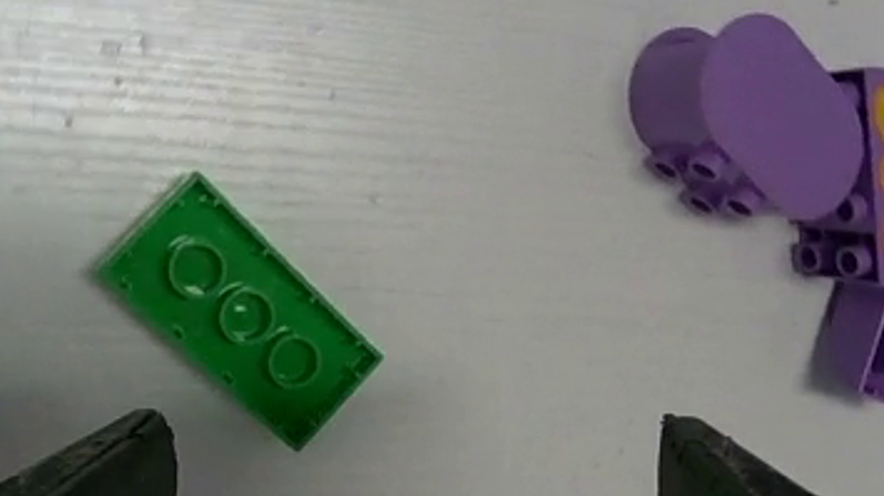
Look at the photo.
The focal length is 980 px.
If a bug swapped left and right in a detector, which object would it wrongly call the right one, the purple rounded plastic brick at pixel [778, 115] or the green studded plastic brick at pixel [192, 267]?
the green studded plastic brick
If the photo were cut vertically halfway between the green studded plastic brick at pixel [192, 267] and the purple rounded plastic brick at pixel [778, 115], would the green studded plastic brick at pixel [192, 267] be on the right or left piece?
left
